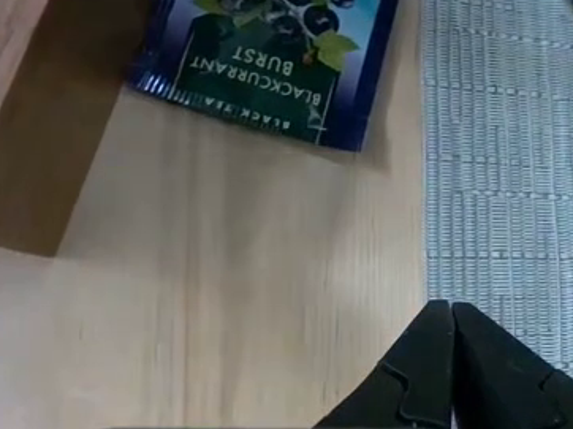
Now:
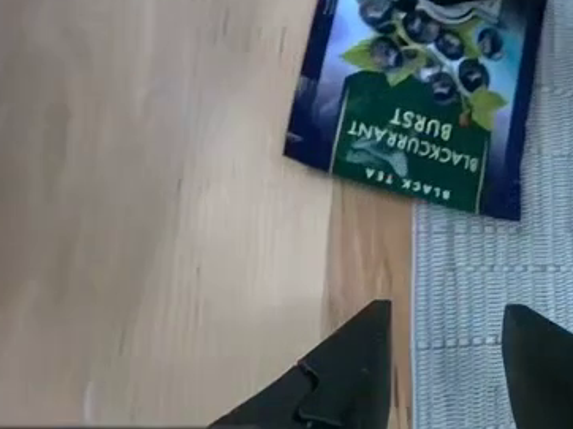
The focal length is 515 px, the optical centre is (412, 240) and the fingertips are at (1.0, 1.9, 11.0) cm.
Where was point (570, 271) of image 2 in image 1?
[572, 200]
